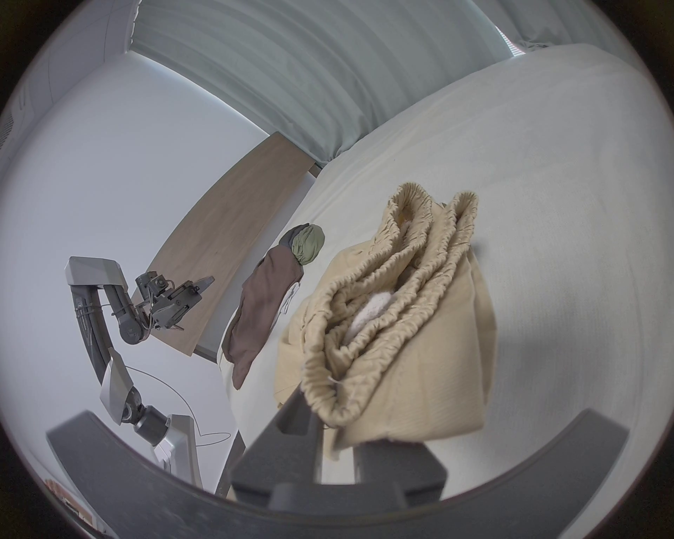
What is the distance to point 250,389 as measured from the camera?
341 millimetres

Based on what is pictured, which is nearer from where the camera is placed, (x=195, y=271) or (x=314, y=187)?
(x=195, y=271)

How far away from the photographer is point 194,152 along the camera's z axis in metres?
0.83

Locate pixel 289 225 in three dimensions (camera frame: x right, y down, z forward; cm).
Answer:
(-23.4, -22.7, 89.2)

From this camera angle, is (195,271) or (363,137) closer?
(195,271)

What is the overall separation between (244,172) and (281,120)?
51.8 cm

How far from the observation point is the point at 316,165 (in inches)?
51.27

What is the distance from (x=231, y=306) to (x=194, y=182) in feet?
2.49

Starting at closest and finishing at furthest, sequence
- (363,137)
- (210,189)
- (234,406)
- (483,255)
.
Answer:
(483,255) → (234,406) → (210,189) → (363,137)

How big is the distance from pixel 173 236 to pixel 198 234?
12.9cm

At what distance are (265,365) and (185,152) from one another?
130.5 centimetres

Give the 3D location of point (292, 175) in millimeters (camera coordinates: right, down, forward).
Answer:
(-303, -659, 1156)

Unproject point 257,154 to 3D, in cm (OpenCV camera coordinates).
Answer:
(-52.3, -77.1, 102.8)

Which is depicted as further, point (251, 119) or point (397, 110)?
point (251, 119)

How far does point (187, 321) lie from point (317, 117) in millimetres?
1412

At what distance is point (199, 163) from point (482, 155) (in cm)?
133.7

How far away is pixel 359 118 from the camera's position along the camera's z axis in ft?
2.95

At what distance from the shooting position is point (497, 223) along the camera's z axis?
0.491 ft

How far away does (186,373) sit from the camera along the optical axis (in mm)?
665

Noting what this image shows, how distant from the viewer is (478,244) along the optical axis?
0.16 metres

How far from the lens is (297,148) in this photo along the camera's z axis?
3.963ft

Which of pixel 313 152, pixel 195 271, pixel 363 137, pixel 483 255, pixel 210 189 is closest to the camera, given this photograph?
pixel 483 255

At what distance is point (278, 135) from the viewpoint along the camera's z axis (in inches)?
44.48
